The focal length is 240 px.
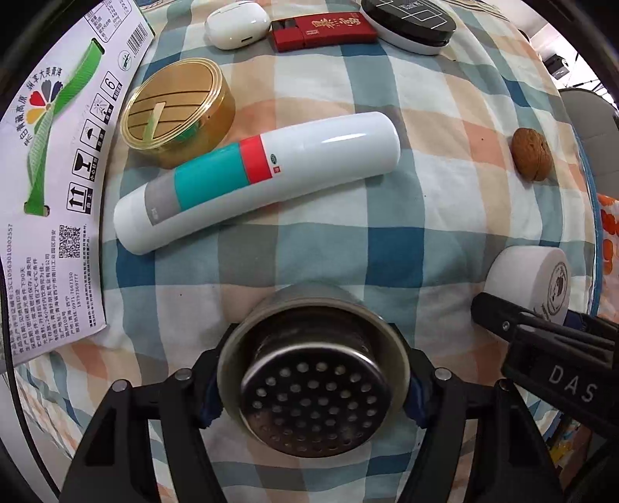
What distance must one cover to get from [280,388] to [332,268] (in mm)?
71

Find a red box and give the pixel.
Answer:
[323,30]

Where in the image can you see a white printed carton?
[50,154]

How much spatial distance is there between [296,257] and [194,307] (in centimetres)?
6.6

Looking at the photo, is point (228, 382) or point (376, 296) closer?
point (228, 382)

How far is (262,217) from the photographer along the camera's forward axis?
0.394 feet

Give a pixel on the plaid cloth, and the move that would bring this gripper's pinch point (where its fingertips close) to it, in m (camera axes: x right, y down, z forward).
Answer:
[348, 240], offset (0.019, -0.047, -0.008)

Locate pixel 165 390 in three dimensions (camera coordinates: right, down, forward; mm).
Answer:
(-51, 44, 61)

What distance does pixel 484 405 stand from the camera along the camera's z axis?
58 mm

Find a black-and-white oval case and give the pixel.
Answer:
[409, 23]

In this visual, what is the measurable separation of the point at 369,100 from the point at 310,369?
5.77 inches

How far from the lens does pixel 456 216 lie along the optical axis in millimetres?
123

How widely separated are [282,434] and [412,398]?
5.0 cm

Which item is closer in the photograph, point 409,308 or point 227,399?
point 227,399

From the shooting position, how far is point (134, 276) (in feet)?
0.39

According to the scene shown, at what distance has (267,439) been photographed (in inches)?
2.70

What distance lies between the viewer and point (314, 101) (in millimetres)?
117

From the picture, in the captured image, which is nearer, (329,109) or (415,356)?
(415,356)

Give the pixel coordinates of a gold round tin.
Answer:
(178, 112)

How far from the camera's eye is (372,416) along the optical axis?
0.228ft

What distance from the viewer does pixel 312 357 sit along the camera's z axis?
66mm

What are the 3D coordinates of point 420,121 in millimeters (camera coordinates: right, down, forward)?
(70, -91, 121)

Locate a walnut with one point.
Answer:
[530, 153]
